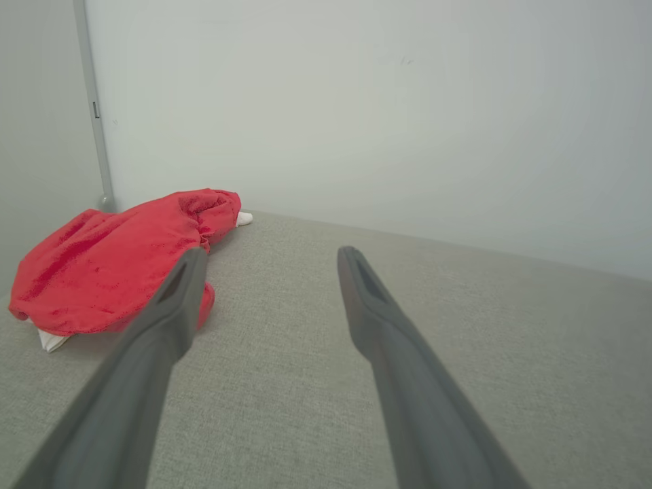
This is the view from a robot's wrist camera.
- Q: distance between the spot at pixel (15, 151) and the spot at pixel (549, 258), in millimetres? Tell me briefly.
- About 1035 mm, straight-line.
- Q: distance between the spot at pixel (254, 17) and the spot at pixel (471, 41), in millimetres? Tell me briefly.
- About 383 mm, straight-line.
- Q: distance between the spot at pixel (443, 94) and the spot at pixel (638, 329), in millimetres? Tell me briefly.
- About 447 mm, straight-line.
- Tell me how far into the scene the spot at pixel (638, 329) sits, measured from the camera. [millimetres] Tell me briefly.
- Estimated at 377 mm.
